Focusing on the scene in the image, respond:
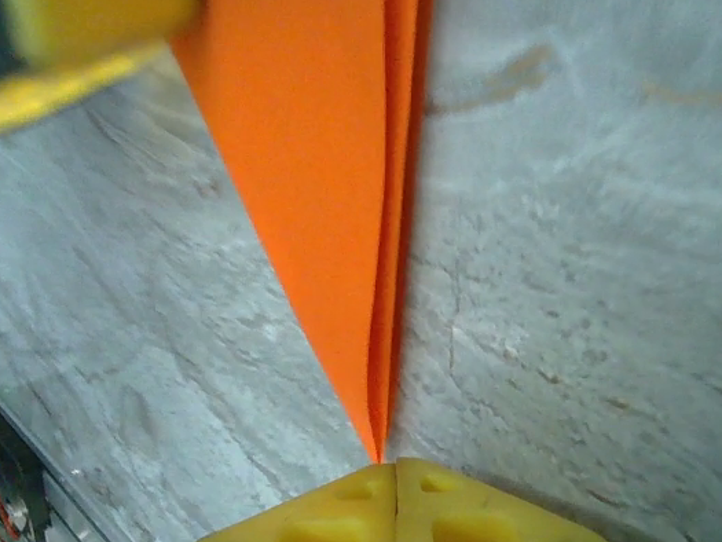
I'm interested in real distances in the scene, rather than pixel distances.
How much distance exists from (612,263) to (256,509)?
12.8 cm

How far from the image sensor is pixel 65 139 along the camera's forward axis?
19.3 centimetres

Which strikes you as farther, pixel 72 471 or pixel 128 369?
pixel 72 471

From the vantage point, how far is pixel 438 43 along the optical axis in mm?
85

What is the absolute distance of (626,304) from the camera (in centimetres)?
7.3

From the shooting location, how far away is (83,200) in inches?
7.63

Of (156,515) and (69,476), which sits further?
(69,476)

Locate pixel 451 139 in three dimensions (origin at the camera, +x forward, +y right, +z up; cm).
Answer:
(8.7, 1.5, 2.1)

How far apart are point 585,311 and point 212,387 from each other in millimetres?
116

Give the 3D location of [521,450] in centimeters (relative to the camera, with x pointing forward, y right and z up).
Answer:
(9.0, 2.8, -3.1)

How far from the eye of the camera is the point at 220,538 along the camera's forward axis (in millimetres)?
67

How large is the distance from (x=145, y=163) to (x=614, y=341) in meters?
0.135

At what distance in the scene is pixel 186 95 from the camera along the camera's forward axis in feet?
0.449

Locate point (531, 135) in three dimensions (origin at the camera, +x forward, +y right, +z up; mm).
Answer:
(78, 25, 20)

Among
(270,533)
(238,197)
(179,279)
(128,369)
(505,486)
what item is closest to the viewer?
(270,533)

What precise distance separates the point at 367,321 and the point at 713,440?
61 millimetres

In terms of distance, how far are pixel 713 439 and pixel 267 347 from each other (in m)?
0.097

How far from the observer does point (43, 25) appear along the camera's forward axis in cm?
9.9

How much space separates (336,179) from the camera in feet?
0.345

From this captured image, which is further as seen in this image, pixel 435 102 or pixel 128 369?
pixel 128 369

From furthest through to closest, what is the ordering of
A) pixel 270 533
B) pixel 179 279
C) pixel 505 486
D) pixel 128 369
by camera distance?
pixel 128 369 > pixel 179 279 > pixel 505 486 > pixel 270 533

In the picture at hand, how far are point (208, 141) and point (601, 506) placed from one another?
0.115 meters

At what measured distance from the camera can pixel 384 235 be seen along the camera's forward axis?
0.099 metres
